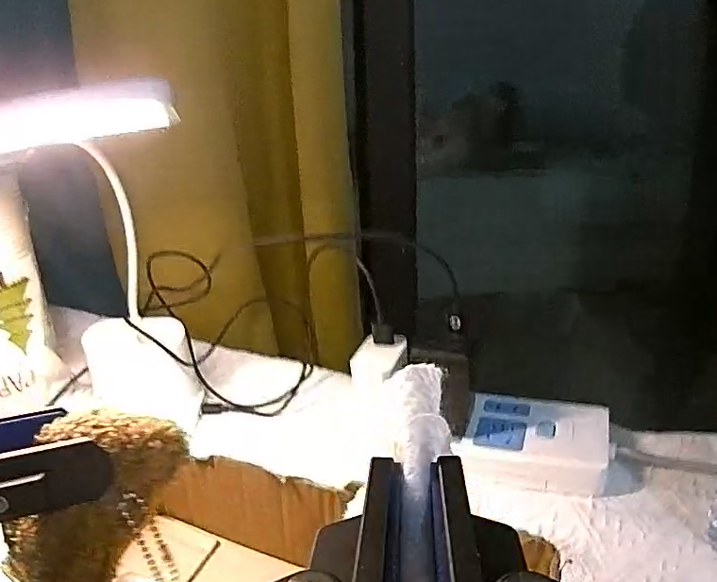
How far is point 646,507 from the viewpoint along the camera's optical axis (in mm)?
331

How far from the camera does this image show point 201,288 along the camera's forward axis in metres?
0.60

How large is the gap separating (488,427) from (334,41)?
1.248 ft

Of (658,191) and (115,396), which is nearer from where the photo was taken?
(115,396)

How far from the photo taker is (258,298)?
0.65 meters

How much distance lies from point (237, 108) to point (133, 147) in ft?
0.37

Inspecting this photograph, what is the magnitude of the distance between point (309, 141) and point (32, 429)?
1.417 feet

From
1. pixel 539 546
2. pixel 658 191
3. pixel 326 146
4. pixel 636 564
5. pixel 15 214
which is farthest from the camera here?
pixel 658 191

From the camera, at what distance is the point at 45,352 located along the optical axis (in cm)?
44.6

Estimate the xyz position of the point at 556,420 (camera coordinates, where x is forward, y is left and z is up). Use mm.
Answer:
(392, -141, -92)

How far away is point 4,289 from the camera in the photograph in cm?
40.7

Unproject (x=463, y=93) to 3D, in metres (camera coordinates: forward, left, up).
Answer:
(0.711, -0.131, 0.255)

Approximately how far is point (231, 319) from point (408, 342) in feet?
0.97

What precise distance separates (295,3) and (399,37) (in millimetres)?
236

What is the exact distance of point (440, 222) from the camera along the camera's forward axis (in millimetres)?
789

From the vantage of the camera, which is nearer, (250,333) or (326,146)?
(326,146)

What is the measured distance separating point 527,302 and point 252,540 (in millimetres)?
585

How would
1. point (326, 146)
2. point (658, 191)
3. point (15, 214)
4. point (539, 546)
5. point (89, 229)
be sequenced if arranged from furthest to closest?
point (658, 191) → point (89, 229) → point (326, 146) → point (15, 214) → point (539, 546)

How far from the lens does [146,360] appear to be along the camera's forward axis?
43.2 centimetres

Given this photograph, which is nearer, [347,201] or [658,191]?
[347,201]

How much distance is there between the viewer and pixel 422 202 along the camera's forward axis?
2.572 feet

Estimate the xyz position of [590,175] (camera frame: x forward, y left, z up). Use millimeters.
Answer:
(717, -303, 156)

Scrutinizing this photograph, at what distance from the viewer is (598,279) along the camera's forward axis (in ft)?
2.52
